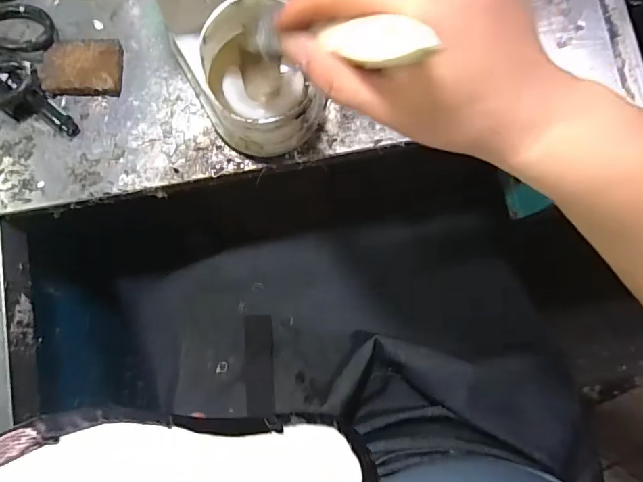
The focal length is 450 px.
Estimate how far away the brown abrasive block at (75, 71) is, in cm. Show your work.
Edges: (37, 68), (123, 68)
Real size ~ 7.8 cm
Size in pixels = 123 - 37 = 86 px
Depth = focal length * real size / size in pixels = 450 * 7.8 / 86 = 40.8 cm
